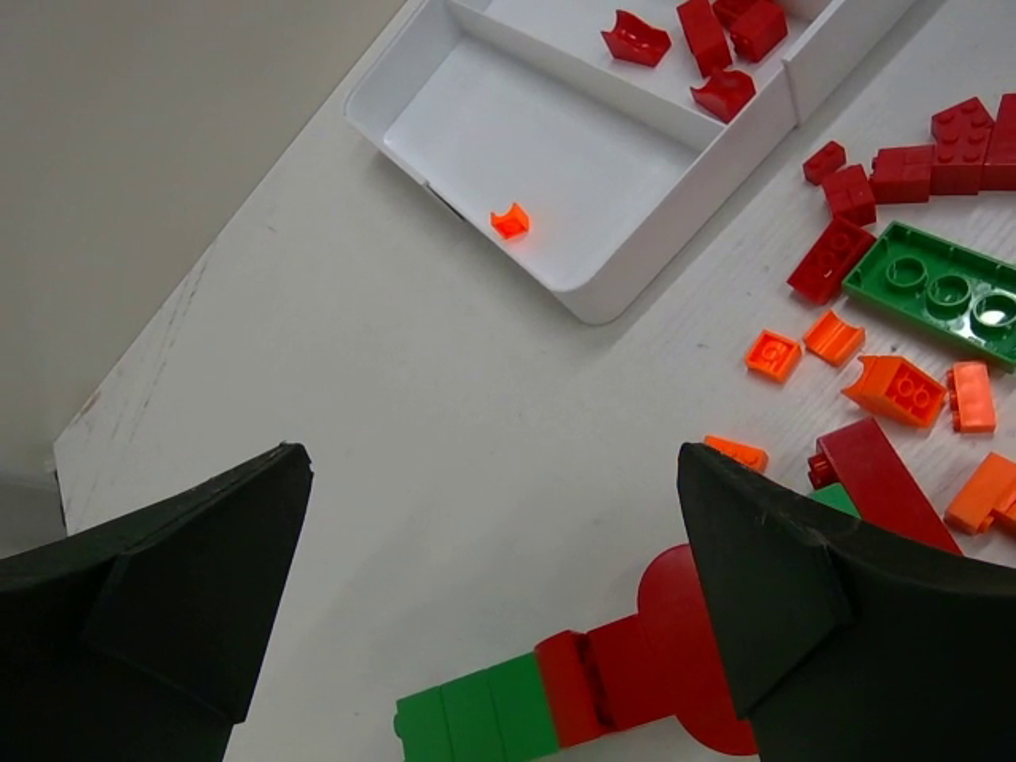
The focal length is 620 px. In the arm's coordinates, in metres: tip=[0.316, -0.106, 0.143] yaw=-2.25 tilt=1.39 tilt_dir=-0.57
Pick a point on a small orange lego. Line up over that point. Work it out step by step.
Small orange lego: pixel (773, 356)
Where the gripper would land: (668, 554)
Error right in the image ≈ 0.055 m
Error up in the image ≈ 0.072 m
Image right, in the arm's axes = (cos(yaw), sin(yaw)) = (cos(-2.25), sin(-2.25)) = (-0.628, -0.778)
Image up, in the arm's axes = (-sin(yaw), cos(yaw)) = (0.778, -0.628)
Move = error right × image right + error up × image up = 0.055 × (-0.628, -0.778) + 0.072 × (0.778, -0.628) = (0.021, -0.088) m
Goal = tip + move = (0.316, -0.106) + (0.021, -0.088) = (0.337, -0.194) m
Length of the move = √(0.021² + (-0.088)²) = 0.090 m
Lined up before moving (within 0.02 m)? 0.090 ≥ 0.02, so no
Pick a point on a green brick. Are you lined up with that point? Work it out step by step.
Green brick: pixel (527, 731)
Where the gripper would land: (668, 554)
Error right in the image ≈ -0.038 m
Error up in the image ≈ -0.061 m
Image right, in the arm's axes = (cos(yaw), sin(yaw)) = (cos(-2.25), sin(-2.25)) = (-0.628, -0.778)
Image up, in the arm's axes = (-sin(yaw), cos(yaw)) = (0.778, -0.628)
Move = error right × image right + error up × image up = -0.038 × (-0.628, -0.778) + (-0.061) × (0.778, -0.628) = (-0.024, 0.068) m
Goal = tip + move = (0.316, -0.106) + (-0.024, 0.068) = (0.292, -0.038) m
Length of the move = √((-0.024)² + 0.068²) = 0.072 m
Lined up (within 0.02 m)? 0.072 ≥ 0.02, so no
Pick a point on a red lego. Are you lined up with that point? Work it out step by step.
Red lego: pixel (845, 242)
Where the gripper would land: (668, 554)
Error right in the image ≈ 0.092 m
Error up in the image ≈ 0.108 m
Image right, in the arm's axes = (cos(yaw), sin(yaw)) = (cos(-2.25), sin(-2.25)) = (-0.628, -0.778)
Image up, in the arm's axes = (-sin(yaw), cos(yaw)) = (0.778, -0.628)
Move = error right × image right + error up × image up = 0.092 × (-0.628, -0.778) + 0.108 × (0.778, -0.628) = (0.026, -0.139) m
Goal = tip + move = (0.316, -0.106) + (0.026, -0.139) = (0.342, -0.245) m
Length of the move = √(0.026² + (-0.139)²) = 0.141 m
Lined up (within 0.02 m)? 0.141 ≥ 0.02, so no
